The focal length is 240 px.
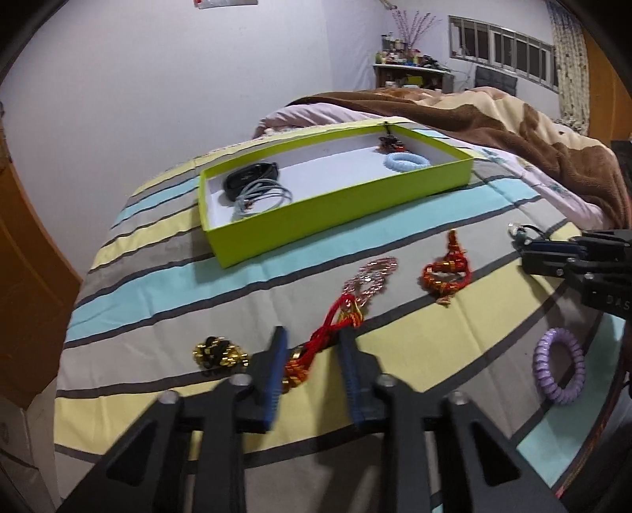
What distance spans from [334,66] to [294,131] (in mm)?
1672

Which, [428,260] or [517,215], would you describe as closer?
[428,260]

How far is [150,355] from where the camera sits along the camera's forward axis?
0.128 m

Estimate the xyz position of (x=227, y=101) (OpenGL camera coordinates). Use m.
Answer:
(-0.462, 0.926, -1.026)

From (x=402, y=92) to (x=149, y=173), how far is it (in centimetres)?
123.1

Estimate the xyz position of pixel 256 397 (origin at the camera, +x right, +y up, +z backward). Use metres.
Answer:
(-0.019, -0.043, -0.073)

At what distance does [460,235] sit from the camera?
6.75 inches

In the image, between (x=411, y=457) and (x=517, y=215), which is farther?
(x=517, y=215)

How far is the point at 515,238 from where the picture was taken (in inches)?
6.31

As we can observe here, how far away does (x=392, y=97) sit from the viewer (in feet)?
2.065

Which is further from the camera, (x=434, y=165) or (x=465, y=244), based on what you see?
(x=434, y=165)

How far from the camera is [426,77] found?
1.592 meters

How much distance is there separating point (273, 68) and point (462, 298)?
1.611 metres

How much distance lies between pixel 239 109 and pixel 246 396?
4.792 ft

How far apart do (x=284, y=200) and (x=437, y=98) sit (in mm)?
851

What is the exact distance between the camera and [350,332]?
114 millimetres

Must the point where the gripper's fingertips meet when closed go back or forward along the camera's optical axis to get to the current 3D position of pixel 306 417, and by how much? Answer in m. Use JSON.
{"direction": "back", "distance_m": 0.030}

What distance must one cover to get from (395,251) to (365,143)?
0.217m

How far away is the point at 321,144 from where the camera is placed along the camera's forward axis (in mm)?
286

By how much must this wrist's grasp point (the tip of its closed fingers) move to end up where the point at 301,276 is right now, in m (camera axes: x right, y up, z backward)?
(-0.007, 0.031, -0.030)

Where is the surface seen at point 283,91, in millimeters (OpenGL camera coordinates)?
(-182, 1153, -1238)

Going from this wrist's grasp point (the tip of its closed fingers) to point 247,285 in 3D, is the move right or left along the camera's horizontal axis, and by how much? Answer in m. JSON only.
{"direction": "left", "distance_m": 0.044}

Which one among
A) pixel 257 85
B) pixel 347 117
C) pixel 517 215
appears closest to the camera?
pixel 517 215

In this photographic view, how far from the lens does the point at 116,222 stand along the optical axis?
0.895 ft

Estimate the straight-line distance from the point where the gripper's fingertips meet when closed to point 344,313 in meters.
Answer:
0.022

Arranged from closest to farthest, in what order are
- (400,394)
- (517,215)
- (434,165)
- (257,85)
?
(400,394), (517,215), (434,165), (257,85)

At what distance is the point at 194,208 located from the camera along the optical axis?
9.73 inches
